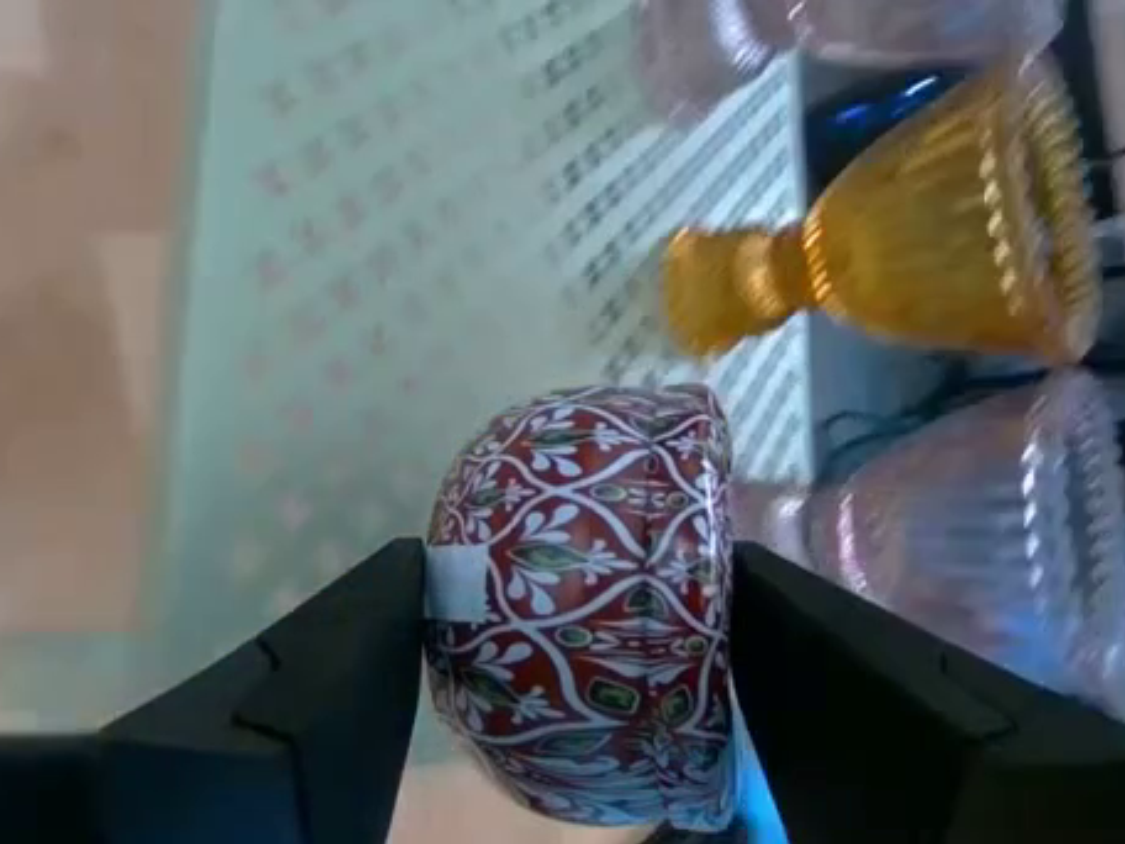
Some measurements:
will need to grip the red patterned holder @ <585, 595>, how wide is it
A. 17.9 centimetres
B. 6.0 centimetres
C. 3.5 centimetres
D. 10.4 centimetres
C. 3.5 centimetres
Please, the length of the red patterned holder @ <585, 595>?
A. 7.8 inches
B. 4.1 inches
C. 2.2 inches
C. 2.2 inches
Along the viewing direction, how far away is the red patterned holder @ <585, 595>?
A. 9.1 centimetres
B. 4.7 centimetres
A. 9.1 centimetres
